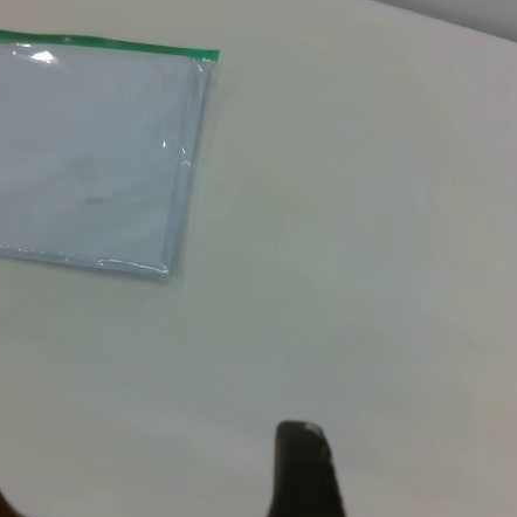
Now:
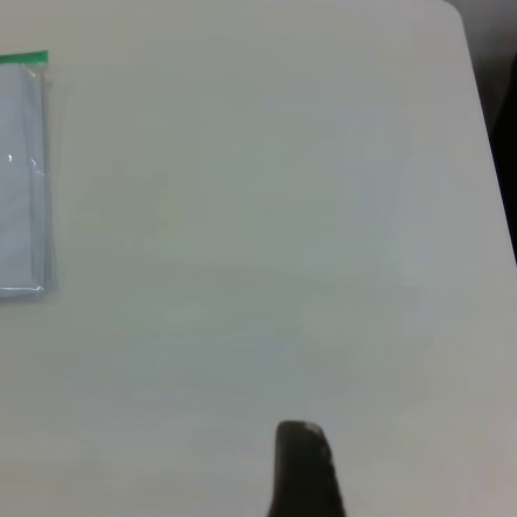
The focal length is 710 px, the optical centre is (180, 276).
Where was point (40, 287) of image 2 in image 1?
[166, 269]
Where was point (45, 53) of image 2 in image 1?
[216, 52]
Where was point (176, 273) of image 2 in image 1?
[298, 286]
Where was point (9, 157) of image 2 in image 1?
[163, 143]
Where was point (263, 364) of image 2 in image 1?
[368, 395]
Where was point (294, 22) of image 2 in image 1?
[467, 67]
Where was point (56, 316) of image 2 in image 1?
[176, 301]
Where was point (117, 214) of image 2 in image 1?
[253, 218]
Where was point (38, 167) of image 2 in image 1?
[187, 158]
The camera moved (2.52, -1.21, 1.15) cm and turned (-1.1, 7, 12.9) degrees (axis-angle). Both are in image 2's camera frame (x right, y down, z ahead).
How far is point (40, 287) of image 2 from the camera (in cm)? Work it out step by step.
Same point in image 1: (166, 269)
Lens distortion: small
With the camera's turn undone = (166, 269) rotated by (1.1, -7, -12.9) degrees = (77, 268)
Shift in x = 77 - 40 = 37 px
Pixels from centre = 77 - 180 = -103 px
Depth = (focal length * move right - pixels from centre * move ahead) / shift = (710 * 2.52 - (-103) * 1.15) / 37 = (1789.2 - (-118.45)) / 37 = 1907.65 / 37 = 51.6 cm
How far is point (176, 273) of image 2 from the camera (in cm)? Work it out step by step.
Same point in image 1: (298, 286)
Lens distortion: small
With the camera's turn undone = (298, 286) rotated by (1.1, -7, -12.9) degrees = (209, 256)
Shift in x = 209 - 176 = 33 px
Pixels from centre = 209 - 180 = 29 px
Depth = (focal length * move right - pixels from centre * move ahead) / shift = (710 * 2.52 - 29 * 1.15) / 33 = (1789.2 - 33.35) / 33 = 1755.85 / 33 = 53.2 cm
